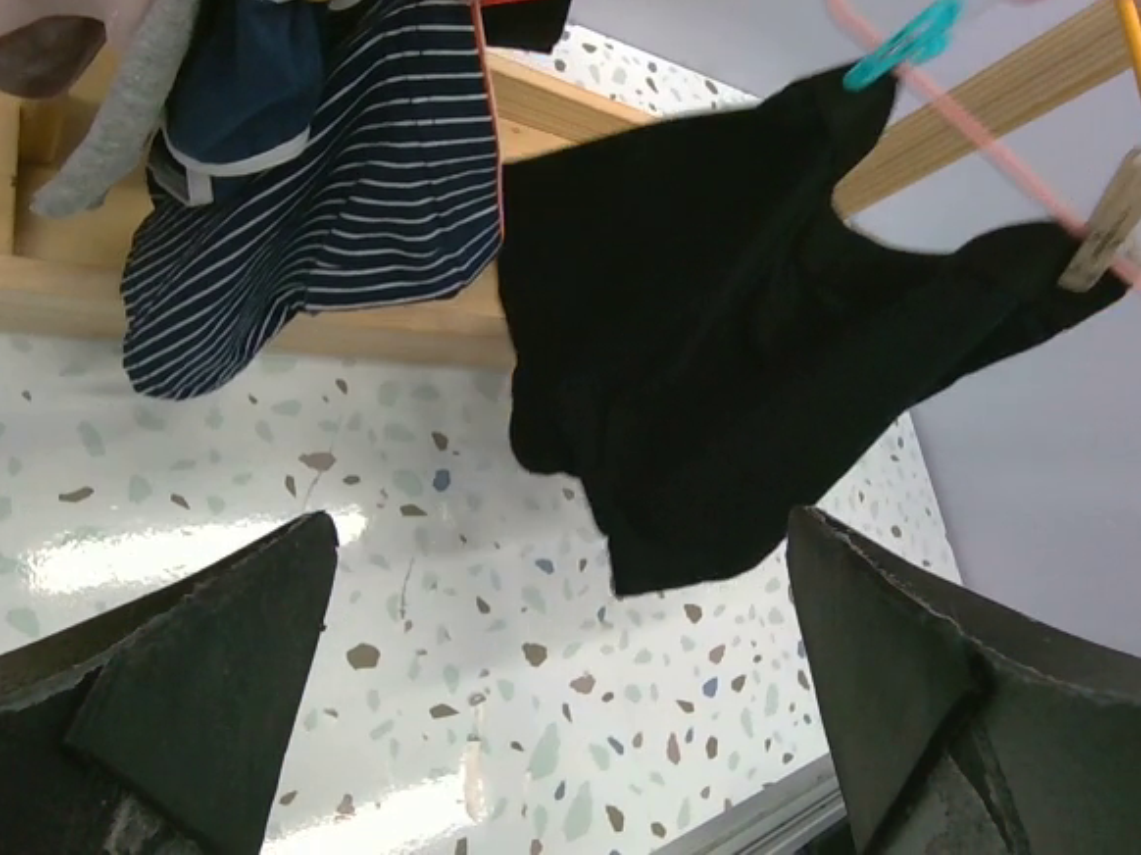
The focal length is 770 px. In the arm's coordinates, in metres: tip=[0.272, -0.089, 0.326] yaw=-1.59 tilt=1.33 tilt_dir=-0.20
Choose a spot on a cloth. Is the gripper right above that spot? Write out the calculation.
Cloth: pixel (381, 216)
Spot straight below the gripper: (189, 650)
Gap right in the picture ≈ -0.013 m, after correcting for the viewing angle (in raw pixels, the point is right of the landing spot)
Gap up in the picture ≈ 0.120 m
Picture right, in the arm's axes = (cos(yaw), sin(yaw)) = (cos(-1.59), sin(-1.59)) = (-0.019, -1.000)
Picture up, in the arm's axes = (-sin(yaw), cos(yaw)) = (1.000, -0.019)
Move = gap right × picture right + gap up × picture up = -0.013 × (-0.019, -1.000) + 0.120 × (1.000, -0.019) = (0.120, 0.011) m
Goal = tip + move = (0.272, -0.089) + (0.120, 0.011) = (0.392, -0.078) m
Length of the move = √(0.120² + 0.011²) = 0.121 m
Lined up (within 0.02 m)? 0.121 ≥ 0.02, so no
